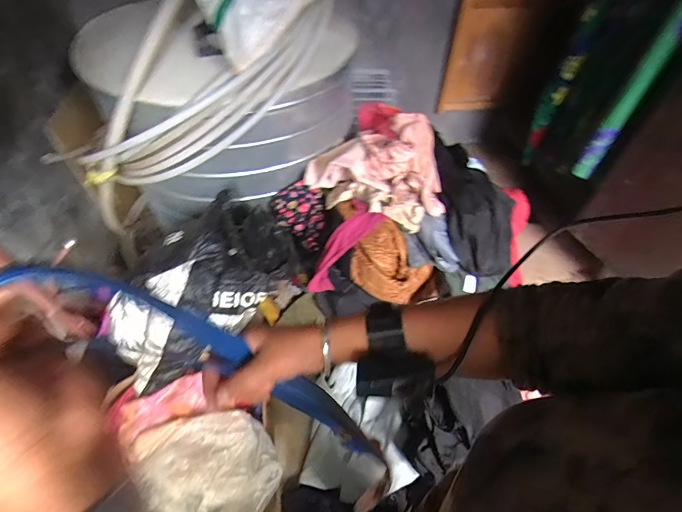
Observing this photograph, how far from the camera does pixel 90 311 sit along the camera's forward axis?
39.82 inches

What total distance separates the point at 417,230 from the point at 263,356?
804 mm

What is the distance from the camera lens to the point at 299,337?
347 millimetres

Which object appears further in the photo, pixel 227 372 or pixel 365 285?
pixel 365 285

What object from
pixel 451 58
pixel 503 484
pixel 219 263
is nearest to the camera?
pixel 503 484

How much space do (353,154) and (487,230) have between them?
0.484 meters

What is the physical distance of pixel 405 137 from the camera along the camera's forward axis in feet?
3.905

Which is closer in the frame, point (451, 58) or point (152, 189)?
point (152, 189)

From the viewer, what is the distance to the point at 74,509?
6.92 inches

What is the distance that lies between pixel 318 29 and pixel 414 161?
49.2 centimetres

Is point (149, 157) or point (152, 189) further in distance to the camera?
point (152, 189)

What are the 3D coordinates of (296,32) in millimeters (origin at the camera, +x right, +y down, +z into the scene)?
(-131, -656, 1065)

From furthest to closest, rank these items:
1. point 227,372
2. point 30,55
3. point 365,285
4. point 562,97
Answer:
point 562,97 > point 30,55 > point 365,285 > point 227,372

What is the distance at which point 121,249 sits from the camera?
1602 millimetres

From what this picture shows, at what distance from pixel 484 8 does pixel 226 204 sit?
1550mm

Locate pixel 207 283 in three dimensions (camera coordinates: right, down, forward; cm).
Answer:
(-36.3, 7.5, 98.3)

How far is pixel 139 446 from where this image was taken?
93.7 cm

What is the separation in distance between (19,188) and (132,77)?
1.868ft

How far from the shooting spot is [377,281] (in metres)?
1.071

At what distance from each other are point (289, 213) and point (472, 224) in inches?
23.25

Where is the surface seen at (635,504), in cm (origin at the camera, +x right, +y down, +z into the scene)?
(14.5, 12.2, 17.8)

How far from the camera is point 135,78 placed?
0.937 m

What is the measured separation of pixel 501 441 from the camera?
253mm
